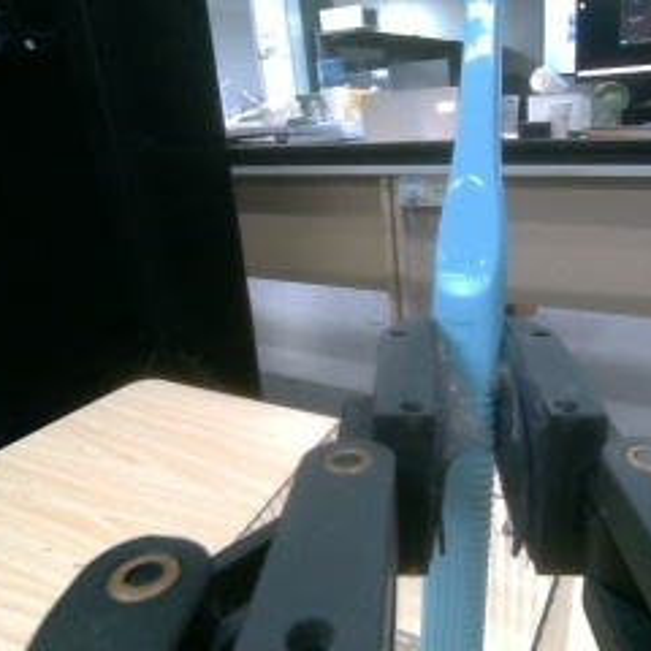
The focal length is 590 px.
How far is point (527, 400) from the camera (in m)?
0.08
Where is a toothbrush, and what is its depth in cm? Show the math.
Position in the image: (470, 237)
Endpoints: (438, 324), (503, 326)
Size in pixels = √((503 − 438)² + (326 − 324)²) = 65 px
Real size ≈ 1.1 cm
Distance from the camera = focal length × real size / size in pixels = 590 × 1.1 / 65 = 10.0 cm
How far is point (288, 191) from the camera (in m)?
1.66
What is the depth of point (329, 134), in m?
1.60
